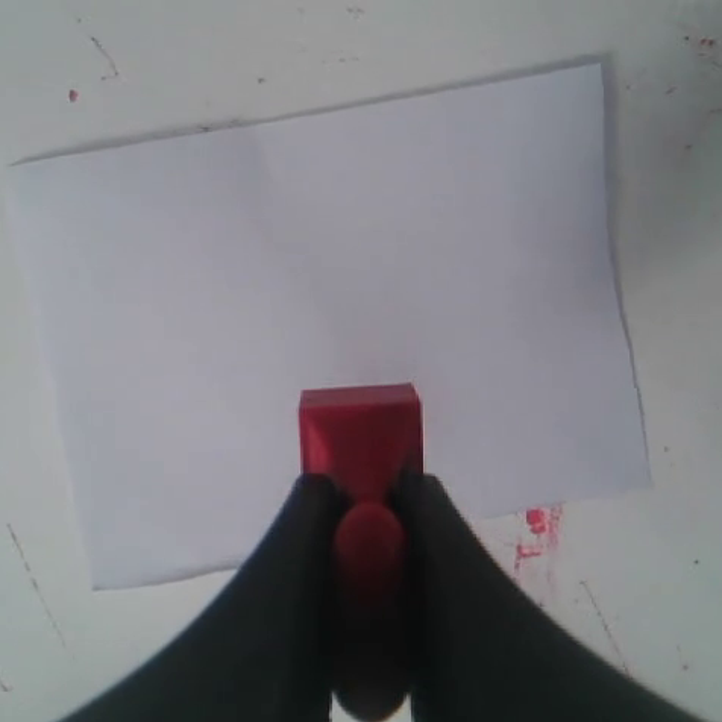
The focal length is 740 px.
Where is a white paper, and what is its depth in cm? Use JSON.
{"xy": [326, 258], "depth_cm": 18.3}
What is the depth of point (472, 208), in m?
0.183
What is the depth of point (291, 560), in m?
0.088
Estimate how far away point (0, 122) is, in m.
0.179
